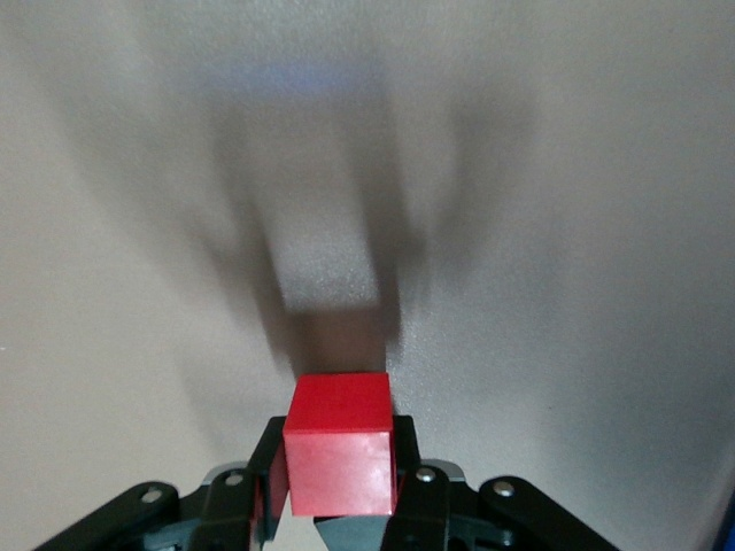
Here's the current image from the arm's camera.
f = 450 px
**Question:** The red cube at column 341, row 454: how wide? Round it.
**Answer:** 3 centimeters

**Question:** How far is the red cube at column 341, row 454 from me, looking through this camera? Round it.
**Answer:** 14 centimeters

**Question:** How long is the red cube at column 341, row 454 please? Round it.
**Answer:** 5 centimeters

